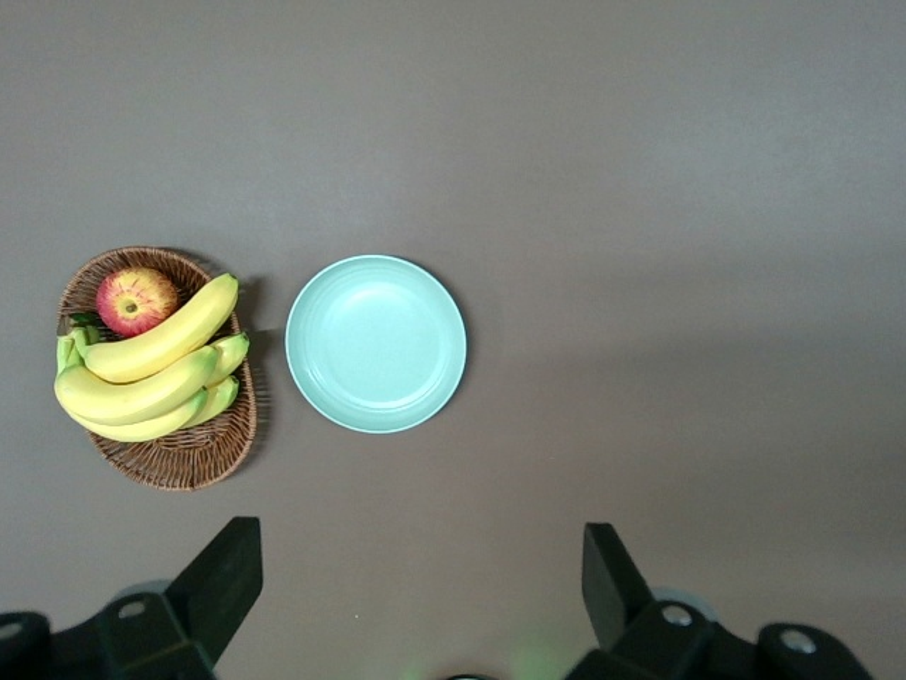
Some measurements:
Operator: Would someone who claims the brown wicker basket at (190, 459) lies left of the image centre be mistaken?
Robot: No.
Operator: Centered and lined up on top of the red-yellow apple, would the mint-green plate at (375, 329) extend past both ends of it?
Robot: Yes.
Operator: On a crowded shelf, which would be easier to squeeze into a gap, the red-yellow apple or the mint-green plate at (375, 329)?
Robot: The red-yellow apple.
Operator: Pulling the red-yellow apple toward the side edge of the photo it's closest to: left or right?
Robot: Left.
